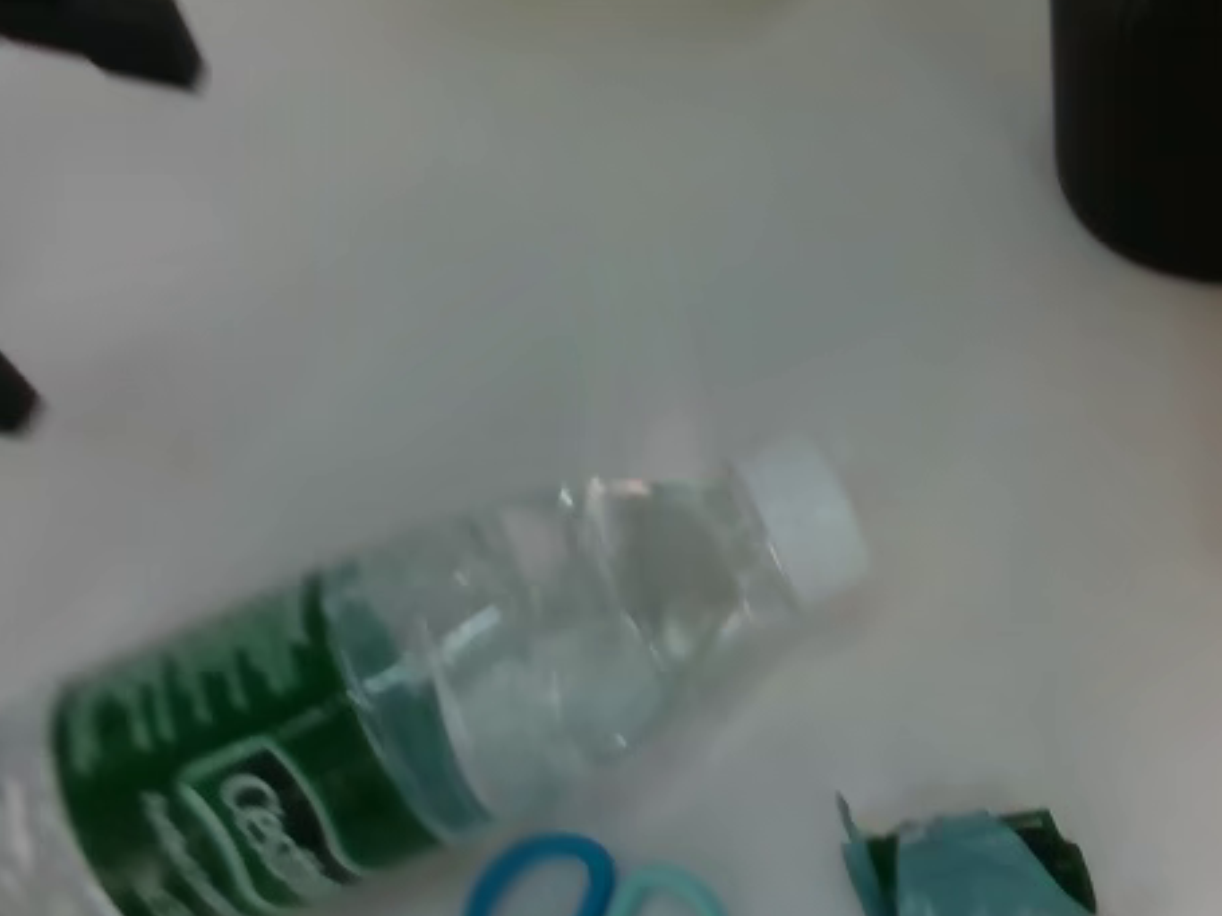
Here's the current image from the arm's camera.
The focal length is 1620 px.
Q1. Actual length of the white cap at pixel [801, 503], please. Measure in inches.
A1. 1.3 in or so.

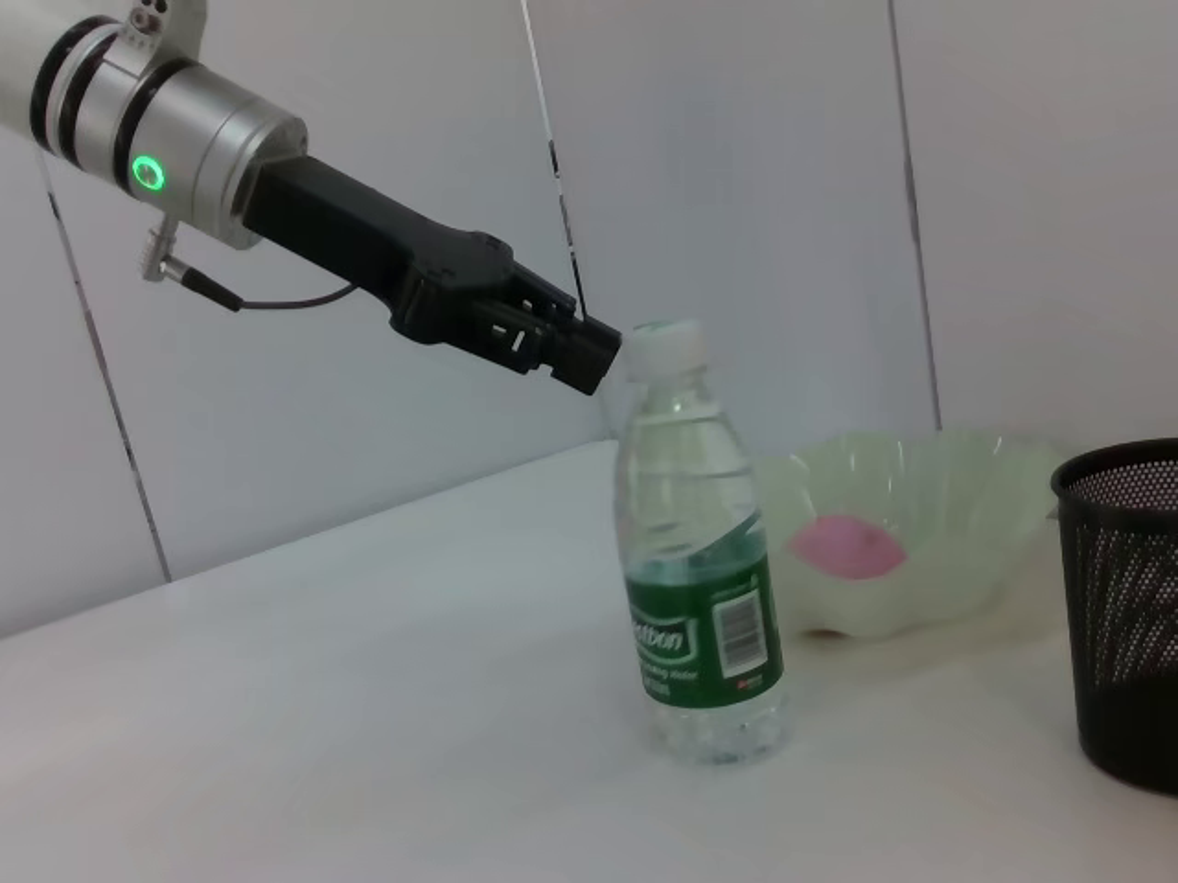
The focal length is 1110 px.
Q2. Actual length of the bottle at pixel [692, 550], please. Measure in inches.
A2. 7.0 in or so.

